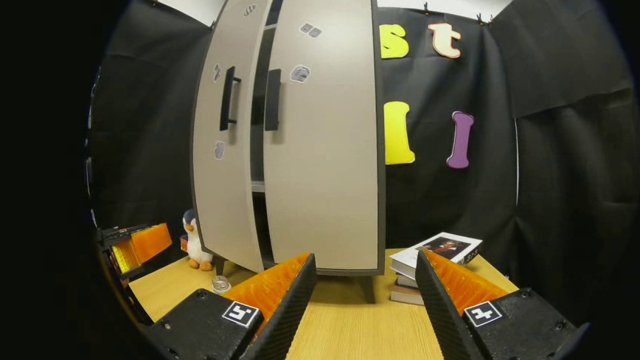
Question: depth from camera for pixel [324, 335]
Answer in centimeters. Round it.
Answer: Roughly 38 cm.

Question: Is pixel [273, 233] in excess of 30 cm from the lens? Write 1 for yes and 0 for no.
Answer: 1

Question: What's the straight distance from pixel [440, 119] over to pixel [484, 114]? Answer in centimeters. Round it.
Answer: Roughly 27 cm.

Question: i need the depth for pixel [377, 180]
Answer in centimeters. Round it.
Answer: Roughly 39 cm.

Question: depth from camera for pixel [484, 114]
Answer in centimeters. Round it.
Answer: Roughly 89 cm.

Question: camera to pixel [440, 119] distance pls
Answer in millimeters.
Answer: Roughly 909 mm.

